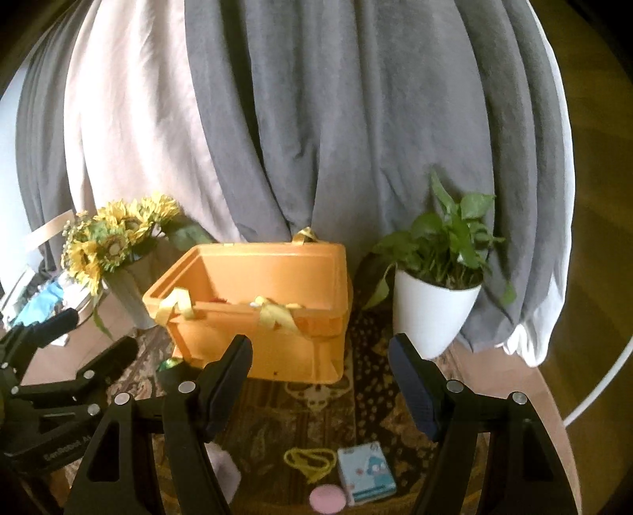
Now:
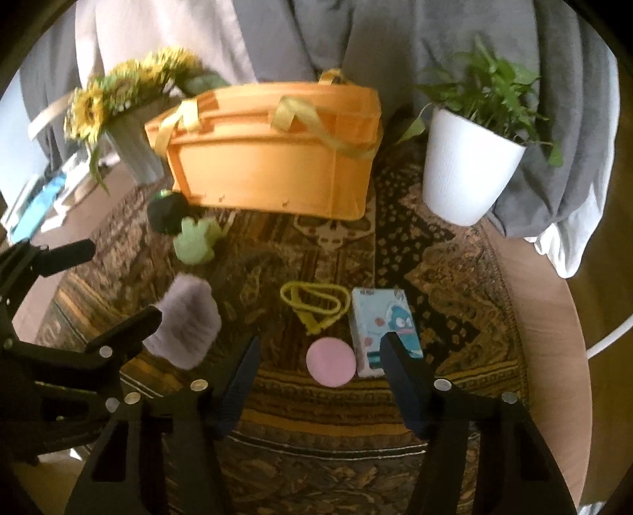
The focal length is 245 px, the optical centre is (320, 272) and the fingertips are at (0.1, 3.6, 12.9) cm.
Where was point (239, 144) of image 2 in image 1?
[230, 329]
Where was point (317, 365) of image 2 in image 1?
[317, 503]
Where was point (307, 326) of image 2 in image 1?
[307, 476]
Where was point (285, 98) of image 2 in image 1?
[265, 304]
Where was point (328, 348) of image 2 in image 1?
[324, 492]
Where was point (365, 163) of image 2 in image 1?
[338, 339]
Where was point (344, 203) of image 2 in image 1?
[325, 371]
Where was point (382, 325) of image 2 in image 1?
[361, 473]
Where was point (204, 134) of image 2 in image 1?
[199, 319]
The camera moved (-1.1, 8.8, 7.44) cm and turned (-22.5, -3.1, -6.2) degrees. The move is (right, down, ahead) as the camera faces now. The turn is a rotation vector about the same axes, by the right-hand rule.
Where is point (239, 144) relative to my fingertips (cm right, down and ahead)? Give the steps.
In image 1: (230, 329)
Lens distortion: too large to triangulate
Estimated depth ≈ 24.2 cm
Right of the camera ≈ -9.2 cm
Down from the camera ≈ -14.7 cm
Offset = (right, down, depth) − fingertips = (-9.2, -14.7, 24.2) − (0.1, 3.6, 12.9) = (-9.3, -18.3, 11.3) cm
Would the fingertips close on that exact spot? no
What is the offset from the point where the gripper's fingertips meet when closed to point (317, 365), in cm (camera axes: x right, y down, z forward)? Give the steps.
In image 1: (317, 503)
Lens distortion: too large to triangulate
Estimated depth ≈ 17.4 cm
Right of the camera ≈ -0.2 cm
Down from the camera ≈ 6.9 cm
Offset = (right, down, depth) − fingertips = (-0.2, 6.9, 17.4) − (0.1, 3.6, 12.9) = (-0.3, 3.3, 4.5) cm
Would the fingertips close on that exact spot? no
